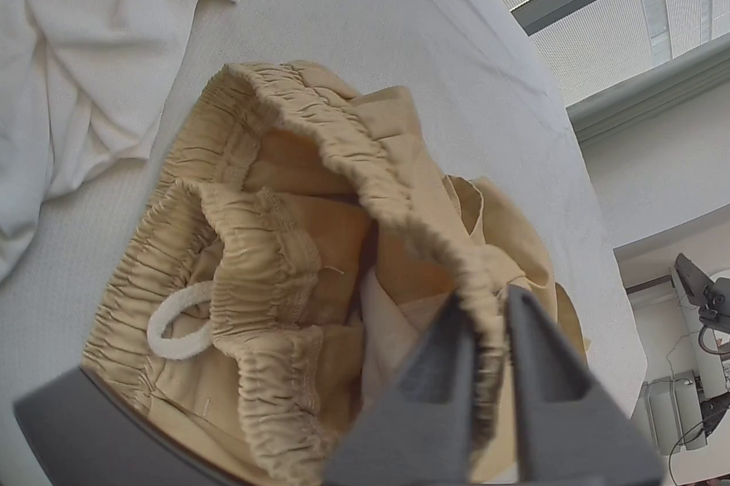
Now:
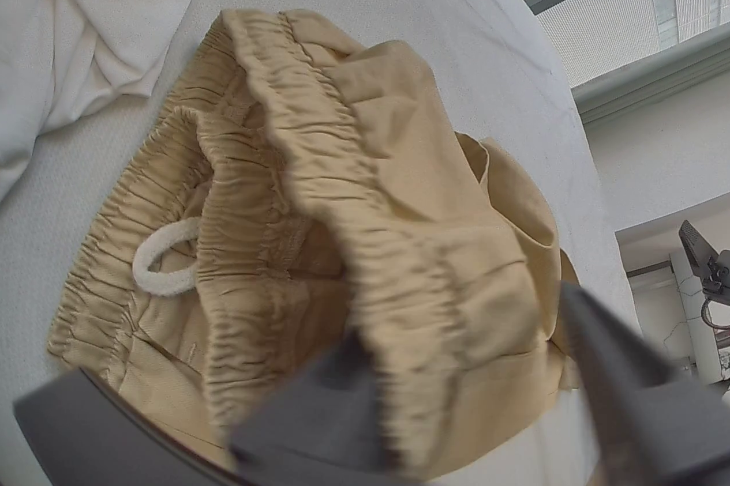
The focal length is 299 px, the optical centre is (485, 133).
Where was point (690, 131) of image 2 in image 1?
[686, 144]
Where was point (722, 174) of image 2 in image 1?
[719, 187]
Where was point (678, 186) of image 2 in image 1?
[677, 200]
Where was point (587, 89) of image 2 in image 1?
[582, 108]
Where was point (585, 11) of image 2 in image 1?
[578, 30]
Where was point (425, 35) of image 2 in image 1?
[420, 71]
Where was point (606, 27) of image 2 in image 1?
[599, 45]
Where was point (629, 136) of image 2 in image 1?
[626, 152]
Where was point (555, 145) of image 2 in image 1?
[551, 169]
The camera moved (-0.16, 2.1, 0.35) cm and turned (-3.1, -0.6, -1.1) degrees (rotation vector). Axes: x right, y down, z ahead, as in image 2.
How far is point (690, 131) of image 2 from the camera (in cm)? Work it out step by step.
Same point in image 1: (686, 144)
Lens distortion: too large to triangulate
Depth by eye ~ 170.9 cm
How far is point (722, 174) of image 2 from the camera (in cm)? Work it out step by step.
Same point in image 1: (719, 187)
Lens distortion: too large to triangulate
Depth by eye ~ 156.5 cm
